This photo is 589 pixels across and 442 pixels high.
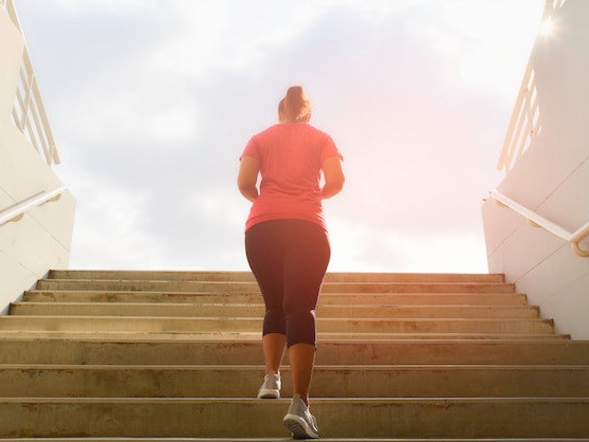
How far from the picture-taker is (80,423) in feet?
8.80

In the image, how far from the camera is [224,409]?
8.87 ft

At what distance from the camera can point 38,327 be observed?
4499 millimetres

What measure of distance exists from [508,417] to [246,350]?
1.37m

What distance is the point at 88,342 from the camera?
3506mm

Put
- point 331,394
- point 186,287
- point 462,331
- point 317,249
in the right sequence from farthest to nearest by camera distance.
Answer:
point 186,287, point 462,331, point 331,394, point 317,249

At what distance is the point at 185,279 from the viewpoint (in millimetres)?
5827

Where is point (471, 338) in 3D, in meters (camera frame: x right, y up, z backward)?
(1.11, -0.74, -4.07)

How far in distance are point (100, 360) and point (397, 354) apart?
1578mm

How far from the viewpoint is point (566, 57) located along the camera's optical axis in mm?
4741

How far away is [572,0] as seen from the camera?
183 inches

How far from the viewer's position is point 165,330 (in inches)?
175

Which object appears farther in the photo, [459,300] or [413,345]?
[459,300]

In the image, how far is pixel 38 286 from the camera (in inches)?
218

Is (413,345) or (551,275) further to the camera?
(551,275)

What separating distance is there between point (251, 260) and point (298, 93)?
2.50 ft

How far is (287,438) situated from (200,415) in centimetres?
46

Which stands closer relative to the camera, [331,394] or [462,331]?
[331,394]

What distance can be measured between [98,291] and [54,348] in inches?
70.2

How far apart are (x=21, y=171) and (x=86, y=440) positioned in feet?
10.9

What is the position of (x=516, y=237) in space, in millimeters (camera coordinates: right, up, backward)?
(1975, -146, -5772)

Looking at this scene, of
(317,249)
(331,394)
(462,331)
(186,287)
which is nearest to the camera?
(317,249)

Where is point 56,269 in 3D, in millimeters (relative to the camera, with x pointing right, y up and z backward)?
(-2213, -447, -6082)
